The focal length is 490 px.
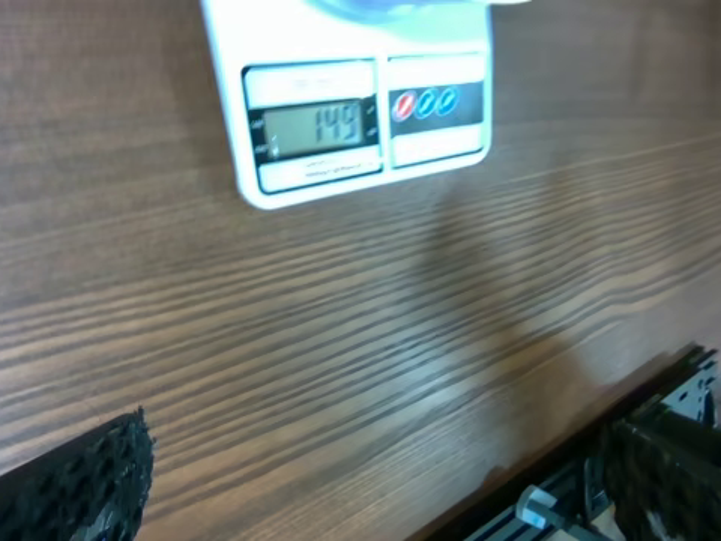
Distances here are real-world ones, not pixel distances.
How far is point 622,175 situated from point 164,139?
34.4 cm

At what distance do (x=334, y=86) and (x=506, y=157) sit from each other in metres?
0.142

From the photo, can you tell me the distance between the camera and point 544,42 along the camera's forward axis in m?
0.315

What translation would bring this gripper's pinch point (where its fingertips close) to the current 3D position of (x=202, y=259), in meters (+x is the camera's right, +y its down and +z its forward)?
(-0.077, -0.039, 0.132)

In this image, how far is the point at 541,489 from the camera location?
36.7 centimetres

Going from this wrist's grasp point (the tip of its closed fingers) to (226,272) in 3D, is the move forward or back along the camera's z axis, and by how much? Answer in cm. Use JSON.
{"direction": "forward", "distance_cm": 13.9}

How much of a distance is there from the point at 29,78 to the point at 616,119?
14.71 inches

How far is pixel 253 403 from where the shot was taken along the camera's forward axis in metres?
0.252

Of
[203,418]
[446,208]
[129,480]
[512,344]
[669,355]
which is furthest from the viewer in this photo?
[669,355]

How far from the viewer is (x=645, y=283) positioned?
429 millimetres

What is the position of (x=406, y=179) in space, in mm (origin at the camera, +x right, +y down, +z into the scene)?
(26, -52, 277)

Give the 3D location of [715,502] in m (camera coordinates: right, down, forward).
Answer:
(0.051, 0.033, 0.066)

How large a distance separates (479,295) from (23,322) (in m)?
0.247

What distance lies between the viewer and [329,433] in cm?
27.9

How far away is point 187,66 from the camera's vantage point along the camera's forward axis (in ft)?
0.692

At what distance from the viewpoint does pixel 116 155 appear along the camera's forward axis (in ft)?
0.667

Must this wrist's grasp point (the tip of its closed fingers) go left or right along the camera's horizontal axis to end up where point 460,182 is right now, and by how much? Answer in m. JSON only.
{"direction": "right", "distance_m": 0.057}

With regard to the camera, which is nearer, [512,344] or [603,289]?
[512,344]

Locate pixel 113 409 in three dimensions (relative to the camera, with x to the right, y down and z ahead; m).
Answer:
(-0.108, 0.061, 0.219)

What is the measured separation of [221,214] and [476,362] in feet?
0.654

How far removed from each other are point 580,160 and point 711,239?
244 mm

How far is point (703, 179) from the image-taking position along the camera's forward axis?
0.456m

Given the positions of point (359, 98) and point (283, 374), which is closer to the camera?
point (359, 98)

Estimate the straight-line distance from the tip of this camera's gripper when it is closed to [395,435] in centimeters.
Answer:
22.2

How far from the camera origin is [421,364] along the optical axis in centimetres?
30.7

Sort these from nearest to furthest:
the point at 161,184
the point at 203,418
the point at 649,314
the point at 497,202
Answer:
the point at 161,184 → the point at 203,418 → the point at 497,202 → the point at 649,314

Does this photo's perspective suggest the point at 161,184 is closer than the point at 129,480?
No
